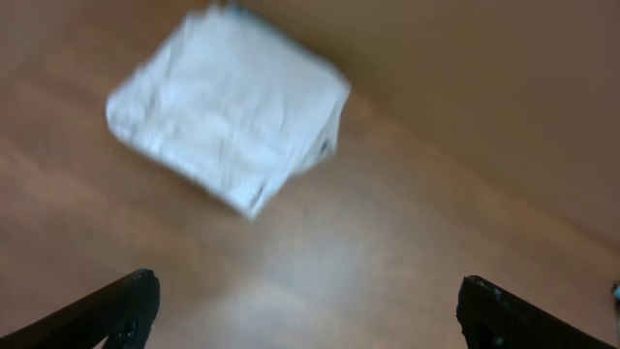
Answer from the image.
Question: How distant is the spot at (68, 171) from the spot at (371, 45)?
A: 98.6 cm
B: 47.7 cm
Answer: B: 47.7 cm

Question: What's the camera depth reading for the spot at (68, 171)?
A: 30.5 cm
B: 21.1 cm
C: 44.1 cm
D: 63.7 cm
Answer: C: 44.1 cm

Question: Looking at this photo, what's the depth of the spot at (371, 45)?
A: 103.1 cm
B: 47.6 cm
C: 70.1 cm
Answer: B: 47.6 cm

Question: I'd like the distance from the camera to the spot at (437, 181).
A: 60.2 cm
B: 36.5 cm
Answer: A: 60.2 cm

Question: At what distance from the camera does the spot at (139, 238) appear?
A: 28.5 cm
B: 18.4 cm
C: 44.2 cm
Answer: C: 44.2 cm

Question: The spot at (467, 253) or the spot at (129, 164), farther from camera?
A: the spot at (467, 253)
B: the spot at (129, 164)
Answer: A: the spot at (467, 253)

